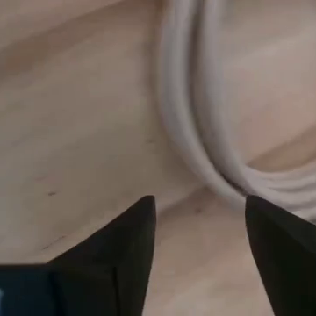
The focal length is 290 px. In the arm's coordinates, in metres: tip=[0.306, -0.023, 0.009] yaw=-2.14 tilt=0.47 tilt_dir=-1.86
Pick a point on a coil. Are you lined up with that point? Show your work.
Coil: at (279, 175)
Where the gripper would land: (179, 193)
Error right in the image ≈ 0.051 m
Error up in the image ≈ 0.004 m
Image right, in the arm's axes = (cos(yaw), sin(yaw)) = (cos(-2.14), sin(-2.14)) = (-0.539, -0.842)
Image up, in the arm's axes = (-sin(yaw), cos(yaw)) = (0.842, -0.539)
Move = error right × image right + error up × image up = 0.051 × (-0.539, -0.842) + 0.004 × (0.842, -0.539) = (-0.024, -0.045) m
New position = tip + move = (0.306, -0.023) + (-0.024, -0.045) = (0.282, -0.068) m
Distance to move = √((-0.024)² + (-0.045)²) = 0.051 m
Lined up (within 0.02 m)? 0.051 ≥ 0.02, so no
